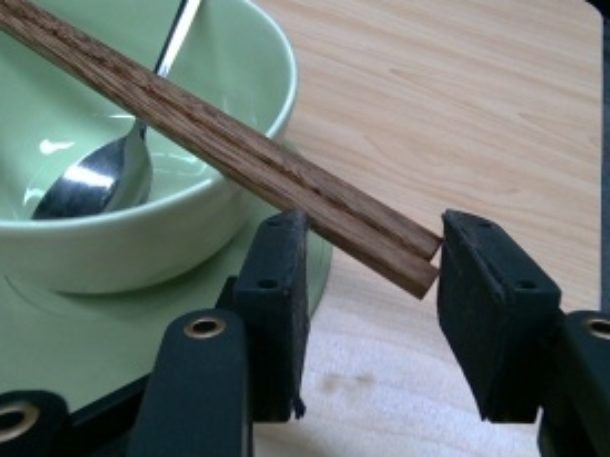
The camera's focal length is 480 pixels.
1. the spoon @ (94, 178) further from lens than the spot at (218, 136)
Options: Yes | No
Yes
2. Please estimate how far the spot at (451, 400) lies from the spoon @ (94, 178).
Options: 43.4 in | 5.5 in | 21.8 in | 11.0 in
5.5 in
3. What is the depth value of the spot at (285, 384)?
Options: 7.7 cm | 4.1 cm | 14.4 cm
7.7 cm
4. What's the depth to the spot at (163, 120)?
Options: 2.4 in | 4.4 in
4.4 in
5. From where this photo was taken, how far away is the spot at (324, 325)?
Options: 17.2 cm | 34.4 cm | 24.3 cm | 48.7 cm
17.2 cm
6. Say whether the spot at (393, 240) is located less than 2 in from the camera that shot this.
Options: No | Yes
No
